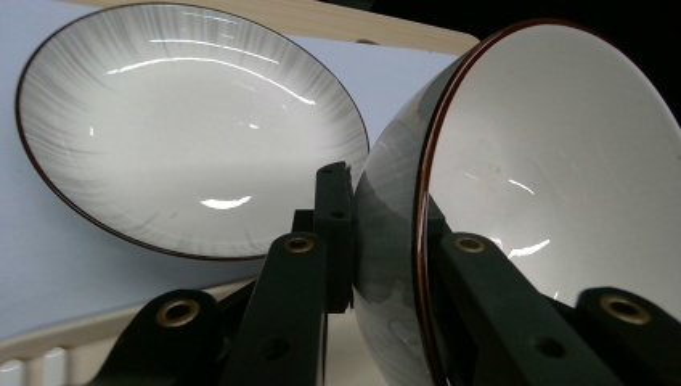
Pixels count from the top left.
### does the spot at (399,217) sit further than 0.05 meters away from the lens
Yes.

